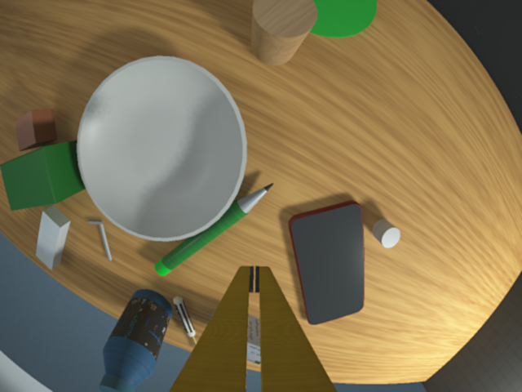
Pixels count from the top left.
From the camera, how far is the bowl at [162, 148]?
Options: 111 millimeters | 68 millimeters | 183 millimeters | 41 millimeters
183 millimeters
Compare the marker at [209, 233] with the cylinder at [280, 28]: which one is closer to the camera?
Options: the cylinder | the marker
the cylinder
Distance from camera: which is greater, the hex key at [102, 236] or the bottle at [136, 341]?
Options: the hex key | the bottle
the hex key
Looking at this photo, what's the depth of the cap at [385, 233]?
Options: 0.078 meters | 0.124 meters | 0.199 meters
0.199 meters
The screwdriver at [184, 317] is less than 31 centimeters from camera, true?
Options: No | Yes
Yes
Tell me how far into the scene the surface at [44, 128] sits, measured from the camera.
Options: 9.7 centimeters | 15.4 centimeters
15.4 centimeters
